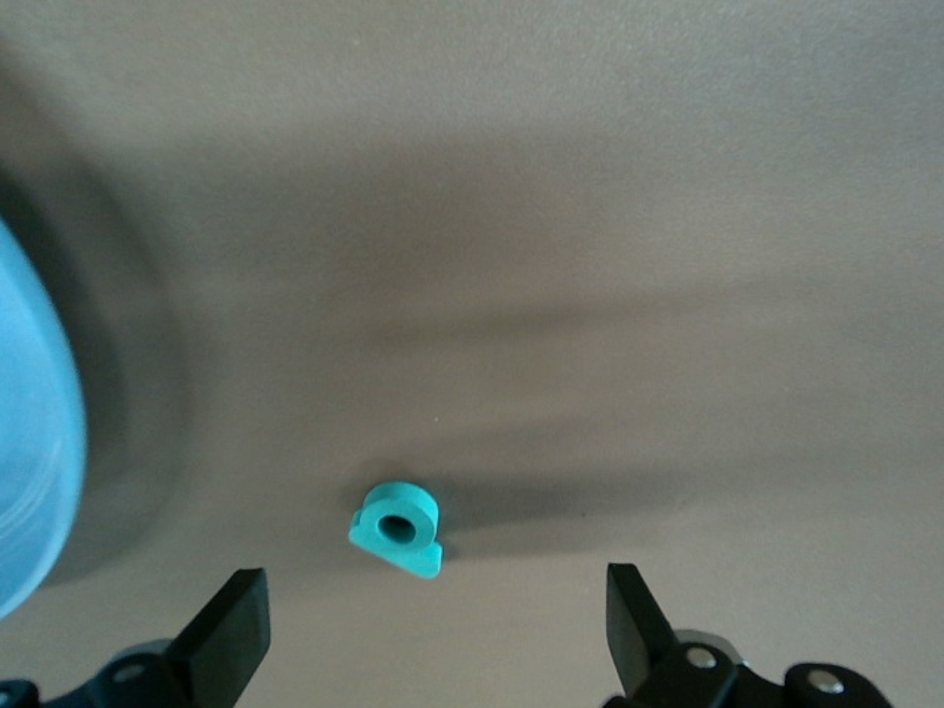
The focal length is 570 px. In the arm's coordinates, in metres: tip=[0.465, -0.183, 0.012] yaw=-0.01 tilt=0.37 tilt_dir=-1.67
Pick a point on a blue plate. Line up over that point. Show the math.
Blue plate: at (34, 424)
Spot straight below the gripper: (446, 528)
Error right in the picture ≈ -0.113 m
Error up in the picture ≈ 0.044 m
Picture right, in the arm's axes = (cos(yaw), sin(yaw)) = (cos(-0.01), sin(-0.01)) = (1.000, -0.010)
Picture up, in the arm's axes = (-sin(yaw), cos(yaw)) = (0.010, 1.000)
Move = error right × picture right + error up × picture up = -0.113 × (1.000, -0.010) + 0.044 × (0.010, 1.000) = (-0.113, 0.045) m
New position = tip + move = (0.465, -0.183) + (-0.113, 0.045) = (0.352, -0.138) m
Distance to move = √((-0.113)² + 0.045²) = 0.122 m
Lined up already (within 0.02 m)? 0.122 ≥ 0.02, so no
